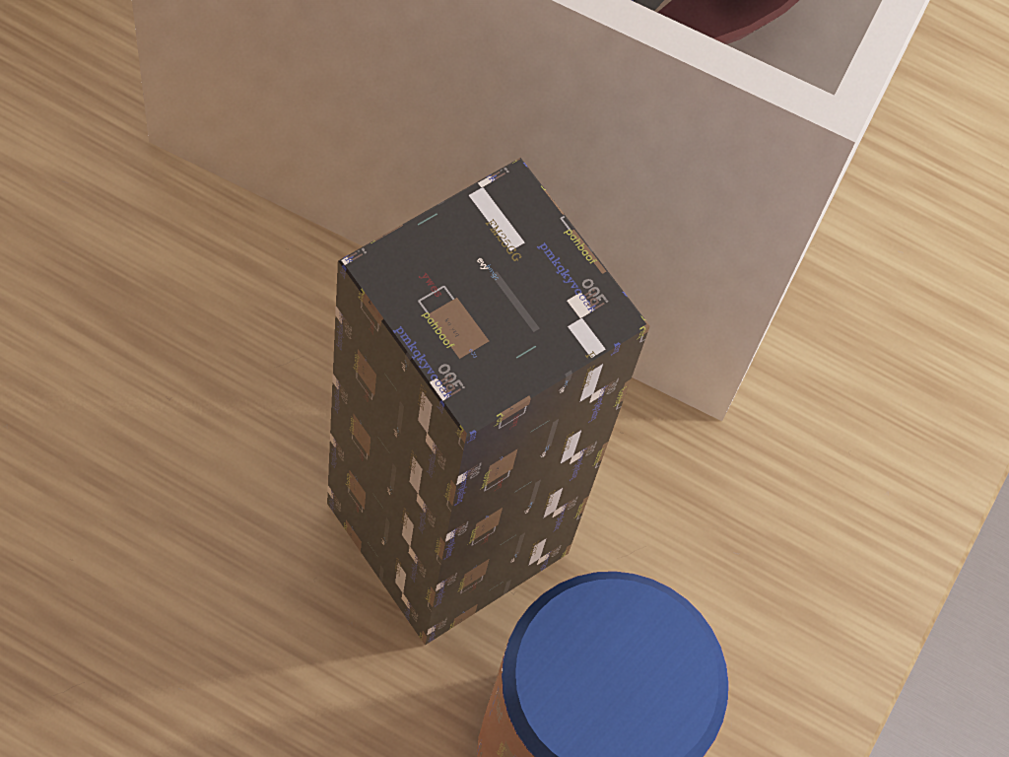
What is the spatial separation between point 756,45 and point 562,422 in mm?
315

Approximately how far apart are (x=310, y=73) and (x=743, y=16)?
0.214m

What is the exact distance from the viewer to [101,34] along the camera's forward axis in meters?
0.895

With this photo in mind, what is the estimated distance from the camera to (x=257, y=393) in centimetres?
83.6

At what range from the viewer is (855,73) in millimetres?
659

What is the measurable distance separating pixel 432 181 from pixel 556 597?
0.587ft

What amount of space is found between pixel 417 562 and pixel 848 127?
0.705 ft

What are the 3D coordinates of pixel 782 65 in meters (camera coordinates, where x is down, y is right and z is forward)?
(-0.134, 0.119, 0.916)

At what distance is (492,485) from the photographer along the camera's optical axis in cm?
67.2

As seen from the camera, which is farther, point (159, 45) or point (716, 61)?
point (159, 45)

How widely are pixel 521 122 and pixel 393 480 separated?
0.129 m

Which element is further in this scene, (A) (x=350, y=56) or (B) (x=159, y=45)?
(B) (x=159, y=45)

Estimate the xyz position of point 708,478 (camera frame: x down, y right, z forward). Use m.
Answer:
(0.039, 0.080, 0.839)

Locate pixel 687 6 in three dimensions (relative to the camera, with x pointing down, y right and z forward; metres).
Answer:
(-0.159, 0.078, 0.916)

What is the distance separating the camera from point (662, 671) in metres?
0.690

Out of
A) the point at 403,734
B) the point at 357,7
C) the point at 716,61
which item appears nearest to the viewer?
the point at 716,61

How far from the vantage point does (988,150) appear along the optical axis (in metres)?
0.911

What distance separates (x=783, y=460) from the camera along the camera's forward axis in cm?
84.5

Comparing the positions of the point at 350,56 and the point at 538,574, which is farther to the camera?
the point at 538,574

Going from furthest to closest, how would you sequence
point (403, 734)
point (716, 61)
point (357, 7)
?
point (403, 734) > point (357, 7) > point (716, 61)

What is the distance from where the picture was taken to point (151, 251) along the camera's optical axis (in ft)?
2.809

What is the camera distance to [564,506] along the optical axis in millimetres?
752

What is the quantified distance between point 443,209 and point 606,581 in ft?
0.463
